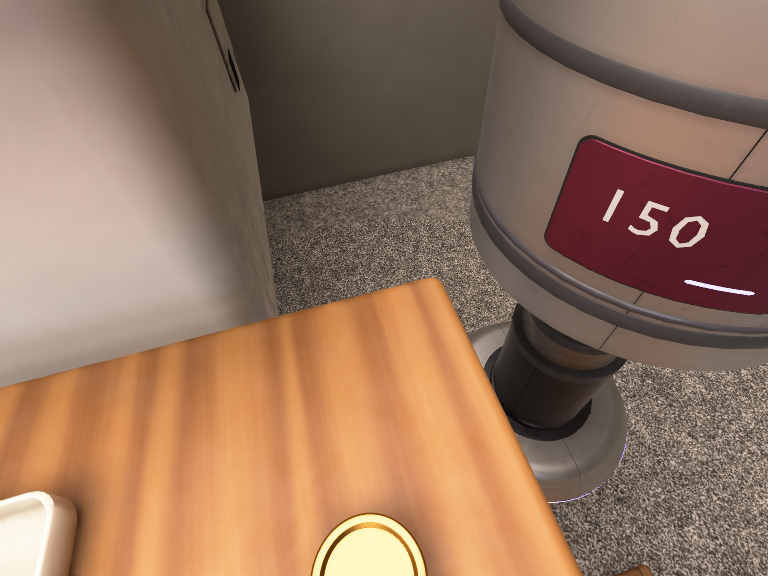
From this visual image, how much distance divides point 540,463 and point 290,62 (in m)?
1.397

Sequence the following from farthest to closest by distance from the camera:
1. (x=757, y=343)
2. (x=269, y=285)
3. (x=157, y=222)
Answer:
(x=269, y=285) → (x=157, y=222) → (x=757, y=343)

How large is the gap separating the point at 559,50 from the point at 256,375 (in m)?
0.287

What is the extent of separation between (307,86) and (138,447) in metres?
1.435

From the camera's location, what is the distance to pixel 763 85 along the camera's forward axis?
0.543ft

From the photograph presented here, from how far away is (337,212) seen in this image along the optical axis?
1.679 m

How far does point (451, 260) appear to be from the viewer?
58.35 inches

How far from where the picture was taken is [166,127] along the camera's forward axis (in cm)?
30.7

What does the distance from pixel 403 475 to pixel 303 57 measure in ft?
4.784

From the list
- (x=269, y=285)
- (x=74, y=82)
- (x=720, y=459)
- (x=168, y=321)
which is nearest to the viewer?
(x=74, y=82)

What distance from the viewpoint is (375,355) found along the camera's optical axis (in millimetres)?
305

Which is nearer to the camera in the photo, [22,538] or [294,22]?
[22,538]

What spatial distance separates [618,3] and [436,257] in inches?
51.75

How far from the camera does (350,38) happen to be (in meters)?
1.352

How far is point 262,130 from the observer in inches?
59.45

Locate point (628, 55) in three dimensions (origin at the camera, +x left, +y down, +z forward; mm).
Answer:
(-118, -112, 191)

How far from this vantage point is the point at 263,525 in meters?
0.239

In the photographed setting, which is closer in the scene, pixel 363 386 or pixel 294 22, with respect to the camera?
pixel 363 386

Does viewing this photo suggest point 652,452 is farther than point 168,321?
Yes

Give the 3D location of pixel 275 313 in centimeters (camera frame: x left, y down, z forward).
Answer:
(15.8, 3.7, 57.9)

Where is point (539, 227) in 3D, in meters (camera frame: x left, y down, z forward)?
(-0.116, -0.045, 0.296)

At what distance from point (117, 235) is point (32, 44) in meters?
0.143

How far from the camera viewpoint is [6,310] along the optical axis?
1.174ft
